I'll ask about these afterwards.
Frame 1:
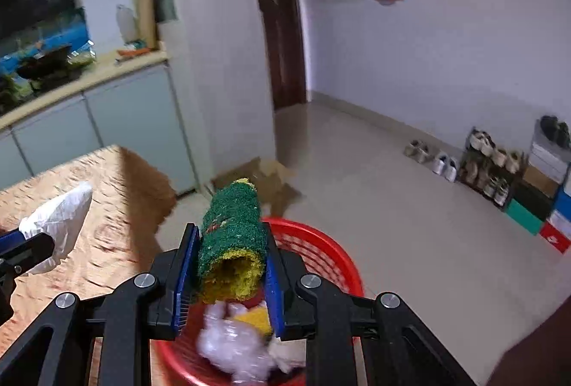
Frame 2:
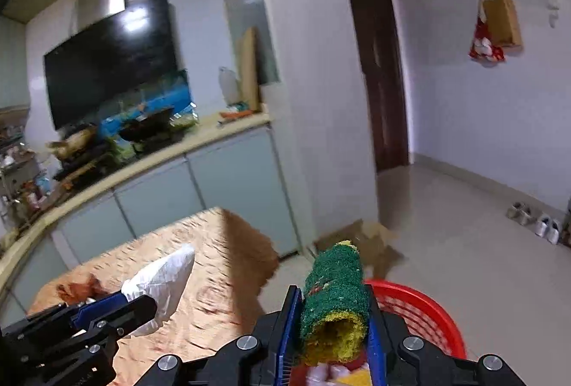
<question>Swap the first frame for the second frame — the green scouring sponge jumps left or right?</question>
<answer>right</answer>
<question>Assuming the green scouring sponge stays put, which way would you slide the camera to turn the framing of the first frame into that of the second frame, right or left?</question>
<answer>left</answer>
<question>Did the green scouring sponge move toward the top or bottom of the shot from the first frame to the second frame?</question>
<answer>bottom</answer>
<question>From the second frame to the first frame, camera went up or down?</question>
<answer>down</answer>
